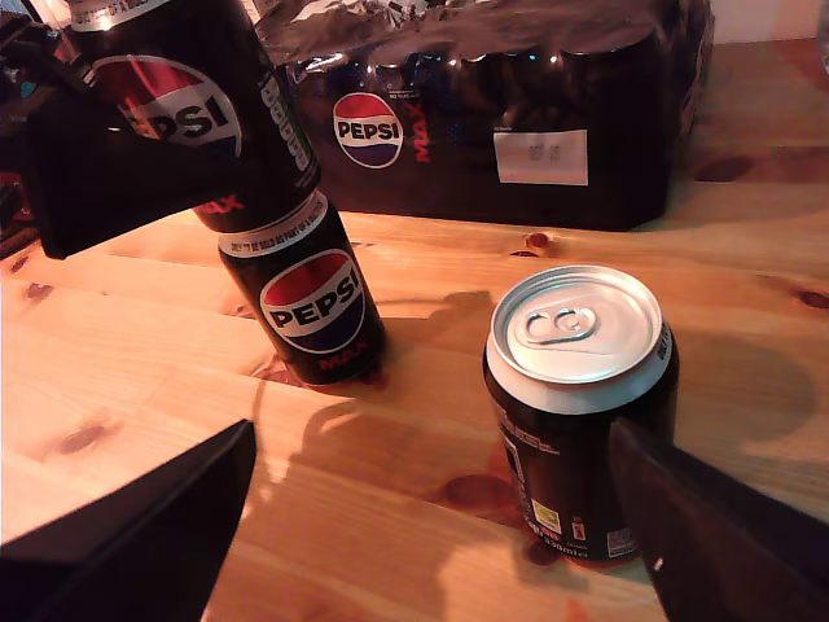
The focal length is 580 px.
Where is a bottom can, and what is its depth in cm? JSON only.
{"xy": [579, 355], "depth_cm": 18.1}
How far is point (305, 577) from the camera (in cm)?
27.0
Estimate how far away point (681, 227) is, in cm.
38.0
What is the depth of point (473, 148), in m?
0.396
